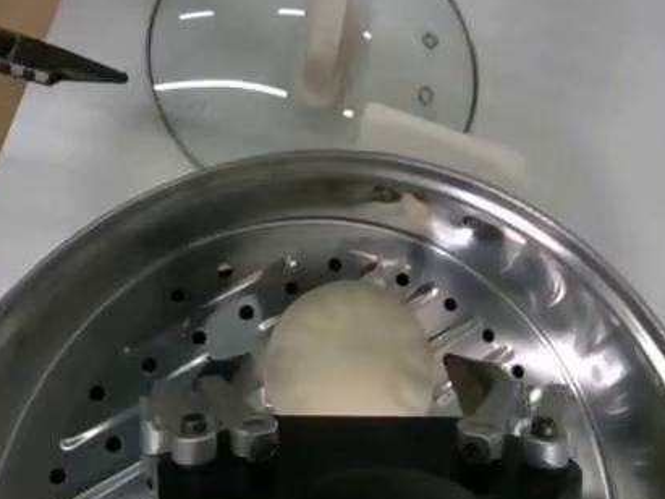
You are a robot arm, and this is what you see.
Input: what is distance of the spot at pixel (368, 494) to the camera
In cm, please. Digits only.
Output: 12.9
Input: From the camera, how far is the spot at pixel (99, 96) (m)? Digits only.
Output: 0.414
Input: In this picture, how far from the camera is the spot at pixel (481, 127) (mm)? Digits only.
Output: 462
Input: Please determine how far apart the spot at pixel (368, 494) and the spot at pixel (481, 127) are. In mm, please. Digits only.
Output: 391
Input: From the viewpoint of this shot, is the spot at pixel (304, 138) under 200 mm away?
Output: Nope.
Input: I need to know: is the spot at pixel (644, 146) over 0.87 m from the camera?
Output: Nope.
